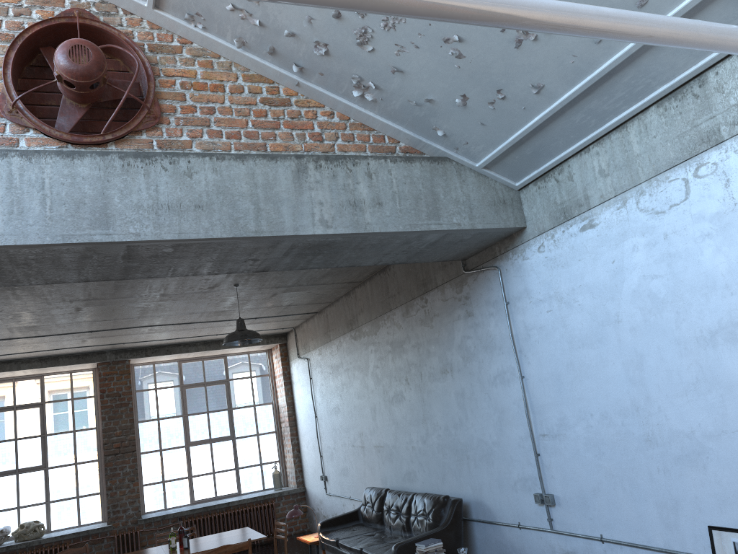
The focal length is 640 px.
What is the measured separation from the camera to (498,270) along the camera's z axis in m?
6.10

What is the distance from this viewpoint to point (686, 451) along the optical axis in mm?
4293

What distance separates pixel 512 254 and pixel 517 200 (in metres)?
0.51

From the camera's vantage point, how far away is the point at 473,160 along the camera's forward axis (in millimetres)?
5578

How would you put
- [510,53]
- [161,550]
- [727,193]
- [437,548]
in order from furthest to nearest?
[161,550], [437,548], [510,53], [727,193]

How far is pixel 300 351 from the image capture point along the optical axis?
12324 mm

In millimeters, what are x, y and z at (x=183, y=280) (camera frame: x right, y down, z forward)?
(-2207, 39, 7600)

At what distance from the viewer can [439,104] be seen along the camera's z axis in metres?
5.01

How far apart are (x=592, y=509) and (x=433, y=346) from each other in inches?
107

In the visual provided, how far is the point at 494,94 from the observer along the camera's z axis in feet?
15.5

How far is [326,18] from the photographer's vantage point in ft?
14.7

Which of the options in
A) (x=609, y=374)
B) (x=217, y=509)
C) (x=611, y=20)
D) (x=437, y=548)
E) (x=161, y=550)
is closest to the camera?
(x=611, y=20)

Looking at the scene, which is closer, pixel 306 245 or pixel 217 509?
pixel 306 245

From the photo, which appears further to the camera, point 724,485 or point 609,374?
point 609,374

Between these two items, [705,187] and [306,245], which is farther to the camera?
[306,245]

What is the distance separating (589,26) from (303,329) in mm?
10436

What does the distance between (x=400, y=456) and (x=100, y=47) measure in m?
6.05

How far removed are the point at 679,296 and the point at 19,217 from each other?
439 cm

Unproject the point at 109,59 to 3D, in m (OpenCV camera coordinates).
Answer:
(-2.04, -1.71, 5.03)

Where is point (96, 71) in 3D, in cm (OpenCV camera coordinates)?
(-186, -141, 438)

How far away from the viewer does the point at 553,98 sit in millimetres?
4601

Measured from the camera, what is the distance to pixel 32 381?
12.0 metres

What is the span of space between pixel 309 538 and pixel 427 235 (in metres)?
5.54
